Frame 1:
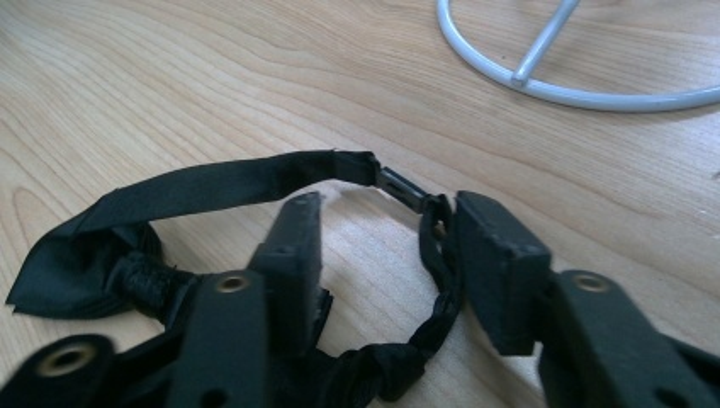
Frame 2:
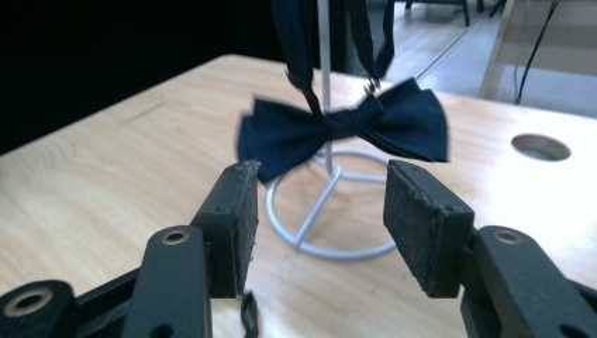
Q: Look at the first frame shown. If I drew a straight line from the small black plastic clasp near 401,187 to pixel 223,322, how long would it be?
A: Estimated: 7.2 cm.
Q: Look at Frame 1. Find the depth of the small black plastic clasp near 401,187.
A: 11.6 cm.
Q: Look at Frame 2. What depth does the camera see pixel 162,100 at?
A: About 48.3 cm from the camera.
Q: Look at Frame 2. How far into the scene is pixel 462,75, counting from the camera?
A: It's about 192.7 cm away.
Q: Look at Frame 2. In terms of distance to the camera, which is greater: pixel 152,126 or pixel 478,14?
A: Pixel 478,14 is further away.
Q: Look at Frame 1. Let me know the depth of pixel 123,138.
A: Maybe 16.5 cm.
